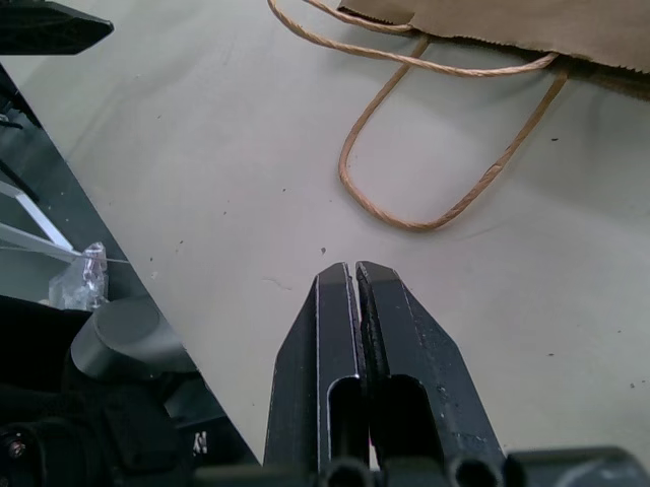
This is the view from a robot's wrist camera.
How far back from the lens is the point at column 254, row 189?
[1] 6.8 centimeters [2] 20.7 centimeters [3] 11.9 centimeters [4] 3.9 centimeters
[2] 20.7 centimeters

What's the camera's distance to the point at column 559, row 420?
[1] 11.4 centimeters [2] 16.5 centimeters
[1] 11.4 centimeters

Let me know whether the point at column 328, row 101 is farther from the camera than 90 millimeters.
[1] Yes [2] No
[1] Yes

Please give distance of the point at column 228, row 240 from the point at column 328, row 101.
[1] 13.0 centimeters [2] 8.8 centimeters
[2] 8.8 centimeters

